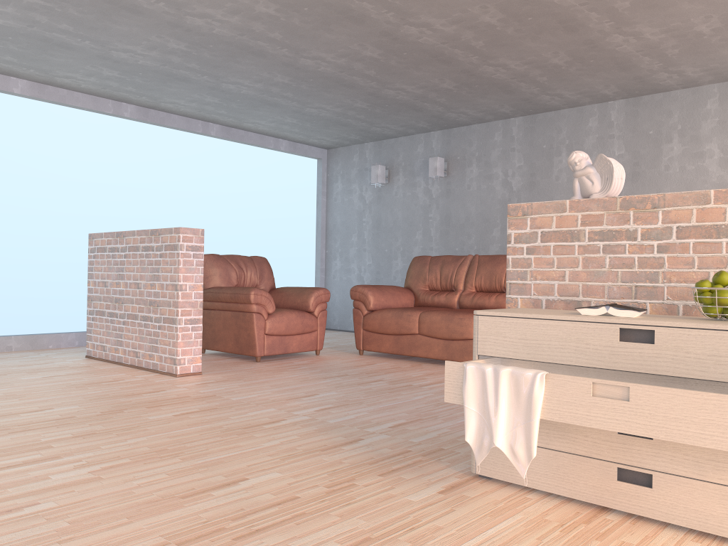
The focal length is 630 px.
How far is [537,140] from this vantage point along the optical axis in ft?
21.6

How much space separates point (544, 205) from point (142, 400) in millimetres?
2455

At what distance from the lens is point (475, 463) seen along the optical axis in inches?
90.6

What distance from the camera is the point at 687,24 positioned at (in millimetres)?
4247

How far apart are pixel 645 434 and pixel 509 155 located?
5.44 metres

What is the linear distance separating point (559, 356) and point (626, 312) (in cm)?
26

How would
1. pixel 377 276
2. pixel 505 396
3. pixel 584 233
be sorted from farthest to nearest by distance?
pixel 377 276, pixel 584 233, pixel 505 396

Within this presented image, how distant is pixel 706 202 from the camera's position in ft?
7.29

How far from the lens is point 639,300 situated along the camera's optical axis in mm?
2364

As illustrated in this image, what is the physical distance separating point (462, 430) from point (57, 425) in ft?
6.31

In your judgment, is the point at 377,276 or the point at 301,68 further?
the point at 377,276

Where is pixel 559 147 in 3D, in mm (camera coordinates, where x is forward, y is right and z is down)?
(6433, 1991, -1280)

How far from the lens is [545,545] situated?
173 centimetres

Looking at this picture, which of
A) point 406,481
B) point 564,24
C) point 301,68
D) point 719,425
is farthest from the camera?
point 301,68

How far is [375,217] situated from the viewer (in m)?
8.06

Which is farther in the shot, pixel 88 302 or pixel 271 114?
pixel 271 114

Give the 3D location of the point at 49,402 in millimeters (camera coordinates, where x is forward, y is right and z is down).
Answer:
(3514, -1753, 719)

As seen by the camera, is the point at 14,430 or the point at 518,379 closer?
the point at 518,379

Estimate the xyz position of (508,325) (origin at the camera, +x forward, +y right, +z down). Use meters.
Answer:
(2.22, 0.51, 0.19)

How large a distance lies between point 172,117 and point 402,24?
3464 mm

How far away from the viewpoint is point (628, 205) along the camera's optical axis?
240cm

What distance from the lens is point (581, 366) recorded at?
80.8 inches

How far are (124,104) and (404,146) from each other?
10.6ft
